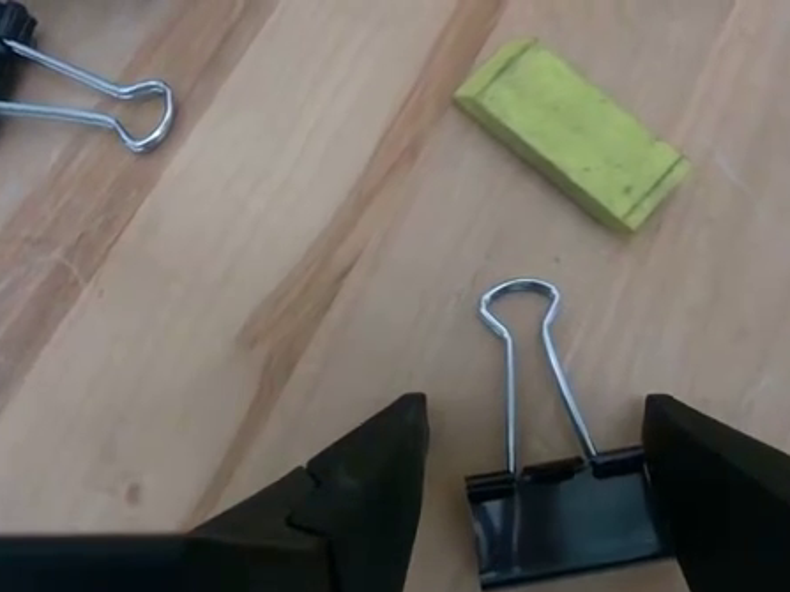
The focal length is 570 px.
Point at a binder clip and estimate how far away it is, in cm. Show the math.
Pixel: (555, 506)
Edge pixels: (519, 277), (574, 573)
Apparent size = sqrt((574 - 519)^2 + (573 - 277)^2) = 301 px
Actual size: about 5.6 cm
Distance = focal length * actual size / apparent size = 570 * 5.6 / 301 = 10.6 cm
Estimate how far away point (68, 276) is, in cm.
11.3
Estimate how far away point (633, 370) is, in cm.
11.4
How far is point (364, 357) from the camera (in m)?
0.113
